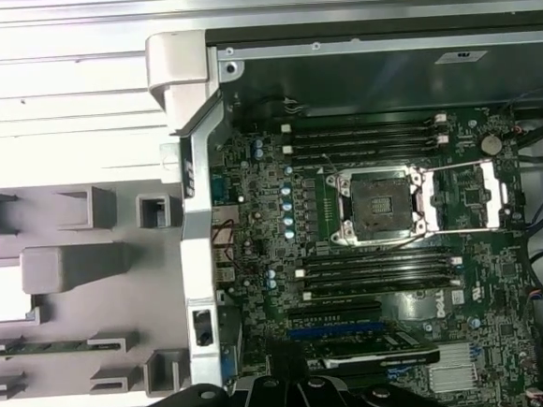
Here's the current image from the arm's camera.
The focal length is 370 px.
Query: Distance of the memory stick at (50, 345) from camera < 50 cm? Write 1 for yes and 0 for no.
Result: 1
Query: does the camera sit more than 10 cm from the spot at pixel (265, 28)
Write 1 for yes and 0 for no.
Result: 1
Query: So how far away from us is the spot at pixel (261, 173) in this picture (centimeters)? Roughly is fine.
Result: 36 cm
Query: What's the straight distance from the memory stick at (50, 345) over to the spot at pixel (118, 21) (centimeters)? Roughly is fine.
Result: 33 cm
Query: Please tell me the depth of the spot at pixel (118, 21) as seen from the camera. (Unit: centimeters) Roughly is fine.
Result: 39 cm
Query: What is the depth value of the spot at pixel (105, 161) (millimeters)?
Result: 374 mm
